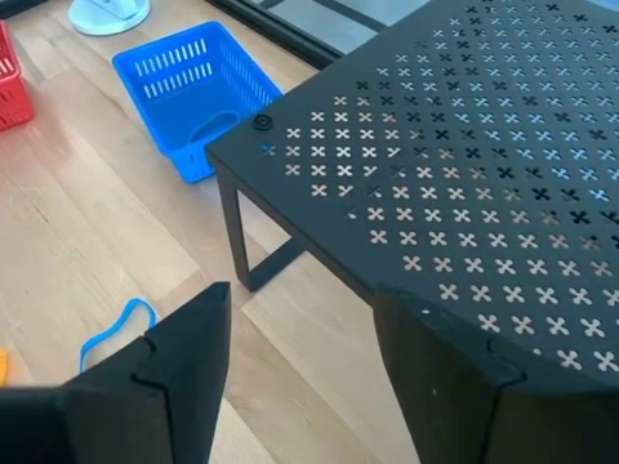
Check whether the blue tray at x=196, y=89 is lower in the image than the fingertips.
No.
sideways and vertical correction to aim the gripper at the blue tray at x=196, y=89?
89 millimeters left and 39 millimeters up.
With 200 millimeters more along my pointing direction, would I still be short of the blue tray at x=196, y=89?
Yes.
